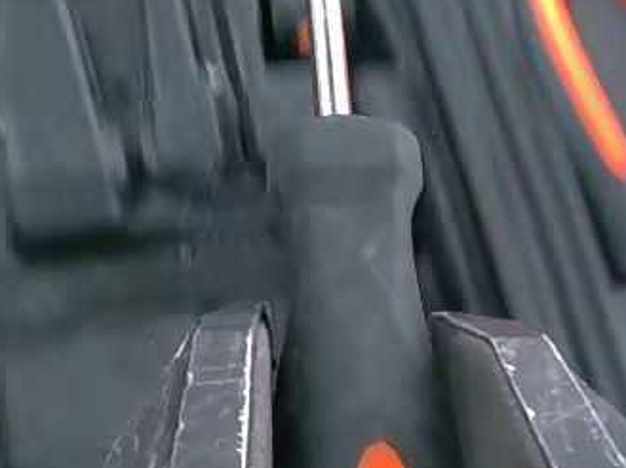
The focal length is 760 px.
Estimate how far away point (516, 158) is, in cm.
14.4
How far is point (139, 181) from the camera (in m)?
0.14
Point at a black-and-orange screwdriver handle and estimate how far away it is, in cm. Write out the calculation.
Pixel: (354, 379)
Endpoints: (284, 346), (429, 342)
Size in pixels = √((429 − 284)² + (346 − 342)²) = 145 px
Physical size ≈ 1.8 cm
Distance = focal length × physical size / size in pixels = 760 × 1.8 / 145 = 9.4 cm
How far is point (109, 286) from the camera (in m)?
0.14
